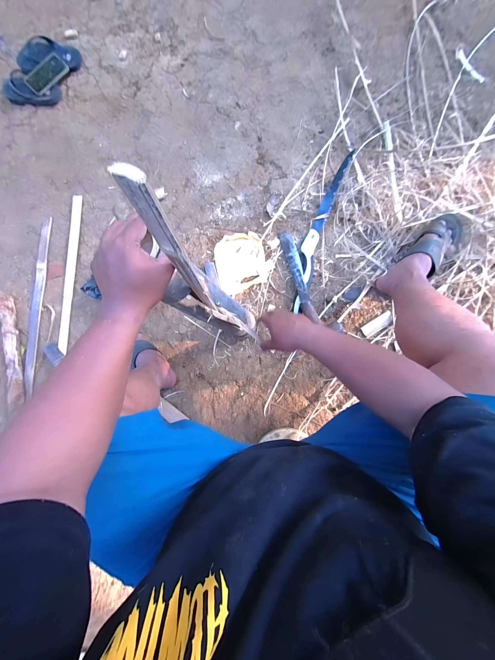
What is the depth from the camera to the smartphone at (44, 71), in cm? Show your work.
Edge pixels: (31, 90), (62, 60)
Real size across the line of sight ≈ 16.5 cm
Size in pixels = √((62 - 31)² + (90 - 60)²) = 43 px
Focal length ≈ 240 px
Distance from the camera = focal length · real size / size in pixels = 240 · 16.5 / 43 = 92.1 cm
